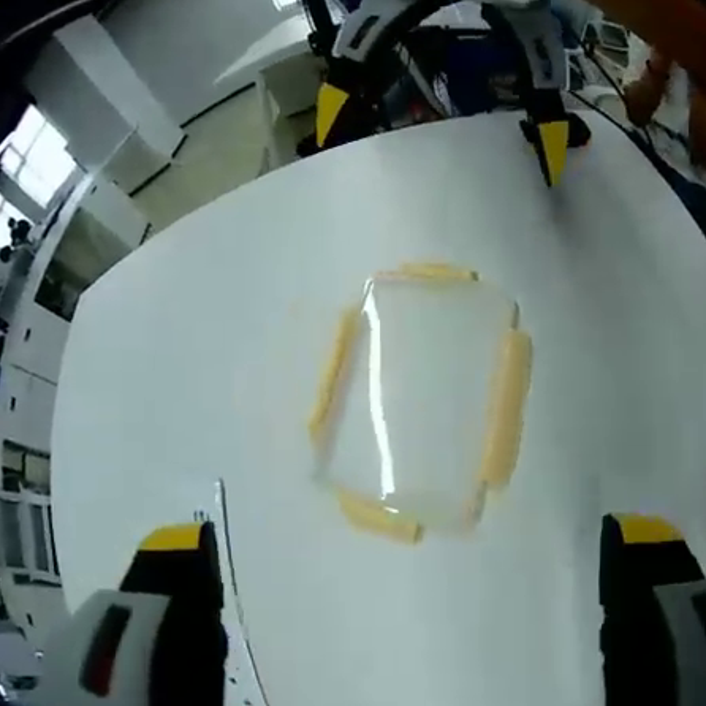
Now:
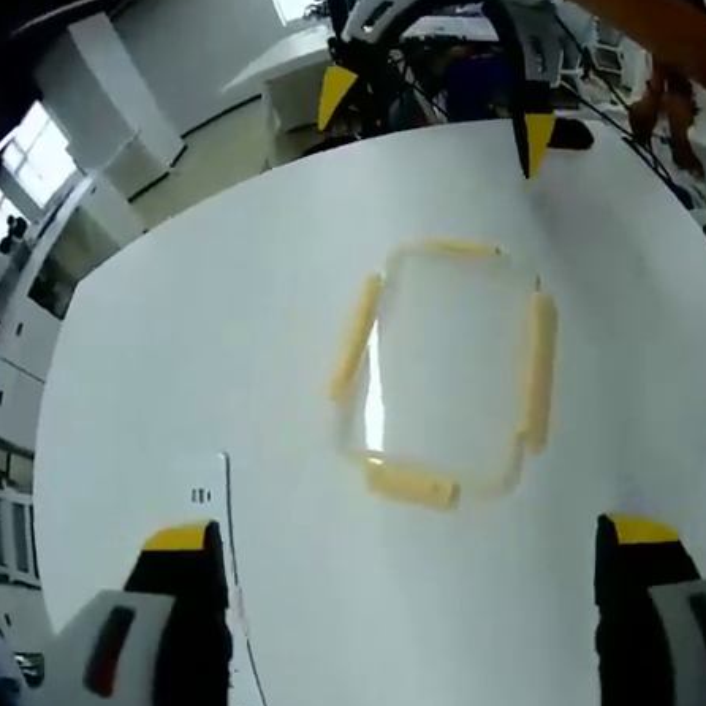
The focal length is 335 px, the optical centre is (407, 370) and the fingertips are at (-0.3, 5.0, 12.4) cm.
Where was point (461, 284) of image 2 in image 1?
[434, 315]
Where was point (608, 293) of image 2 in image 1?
[591, 320]
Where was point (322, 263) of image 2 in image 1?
[302, 290]
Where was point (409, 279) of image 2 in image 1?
[382, 310]
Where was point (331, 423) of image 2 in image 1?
[311, 458]
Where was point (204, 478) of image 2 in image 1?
[202, 502]
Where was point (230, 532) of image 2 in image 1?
[228, 551]
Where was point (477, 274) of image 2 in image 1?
[450, 303]
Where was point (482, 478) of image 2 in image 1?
[445, 516]
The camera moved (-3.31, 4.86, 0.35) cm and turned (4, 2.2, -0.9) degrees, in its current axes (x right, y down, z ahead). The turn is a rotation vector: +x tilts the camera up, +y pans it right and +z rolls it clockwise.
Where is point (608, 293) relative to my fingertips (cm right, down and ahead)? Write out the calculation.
In image 1: (591, 320)
Lens distortion: too large to triangulate
Depth: about 25.4 cm
Right of the camera: about 18.0 cm
Down from the camera: about -6.9 cm
Offset = (right, down, depth) - fingertips = (18.0, -6.9, 25.4) - (-0.3, 5.0, 12.4) = (18.3, -11.9, 13.0) cm
If I closed now, would that point be between the fingertips? no
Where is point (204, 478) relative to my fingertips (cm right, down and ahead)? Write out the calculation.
In image 1: (202, 502)
Lens distortion: too large to triangulate
Depth: about 25.2 cm
Right of the camera: about -18.4 cm
Down from the camera: about 9.8 cm
Offset = (right, down, depth) - fingertips = (-18.4, 9.8, 25.2) - (-0.3, 5.0, 12.4) = (-18.1, 4.8, 12.8) cm
If I closed now, would that point be between the fingertips? no
